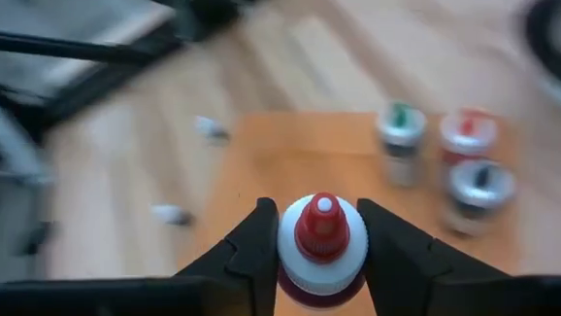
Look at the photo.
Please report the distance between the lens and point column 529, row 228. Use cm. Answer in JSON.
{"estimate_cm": 25.5}
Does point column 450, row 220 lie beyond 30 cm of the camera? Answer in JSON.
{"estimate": false}
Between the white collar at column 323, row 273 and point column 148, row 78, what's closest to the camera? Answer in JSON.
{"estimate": "white collar at column 323, row 273"}
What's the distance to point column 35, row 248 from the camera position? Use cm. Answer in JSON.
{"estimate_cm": 44.7}
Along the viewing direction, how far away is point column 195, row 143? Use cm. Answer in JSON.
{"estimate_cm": 43.2}
